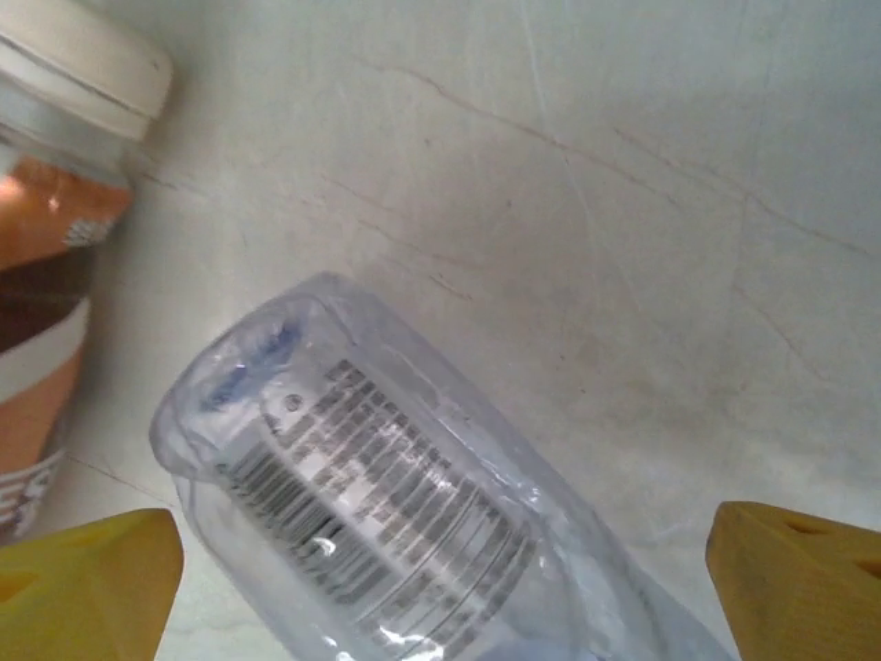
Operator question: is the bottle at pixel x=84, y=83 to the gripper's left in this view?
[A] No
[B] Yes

B

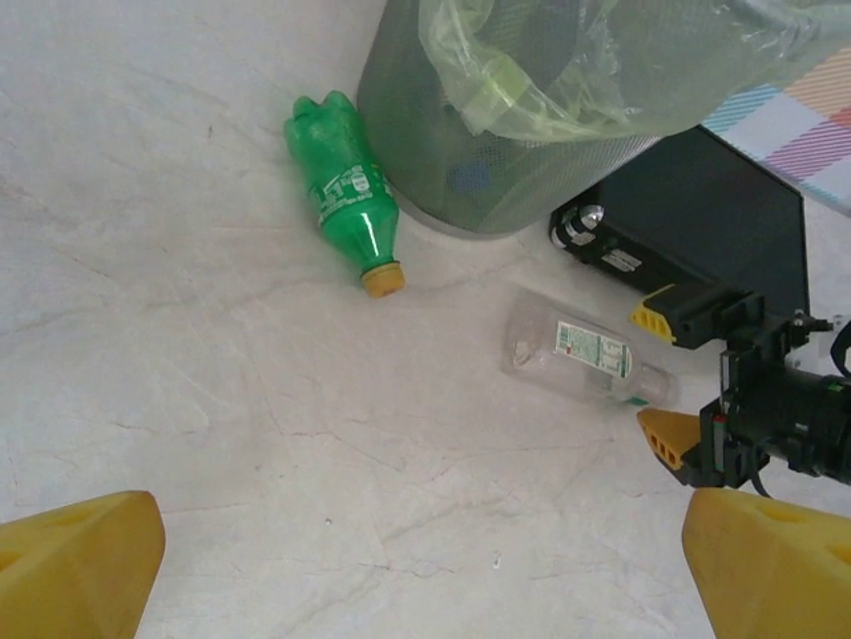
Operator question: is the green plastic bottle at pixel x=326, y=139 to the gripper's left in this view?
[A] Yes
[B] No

A

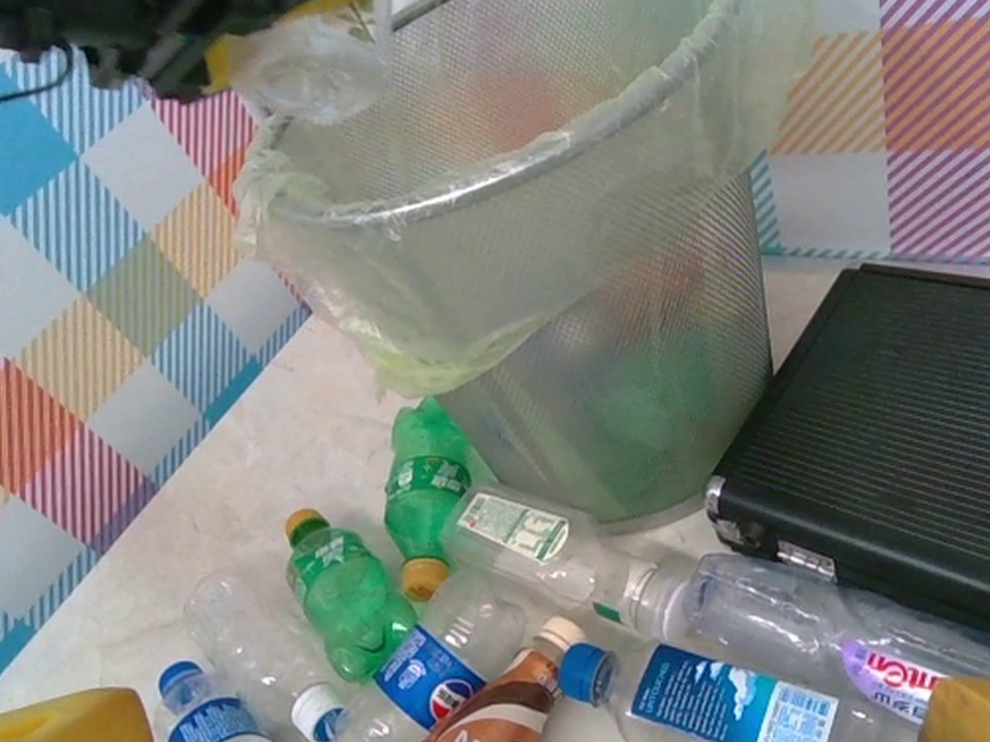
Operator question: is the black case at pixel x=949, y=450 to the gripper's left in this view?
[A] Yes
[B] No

B

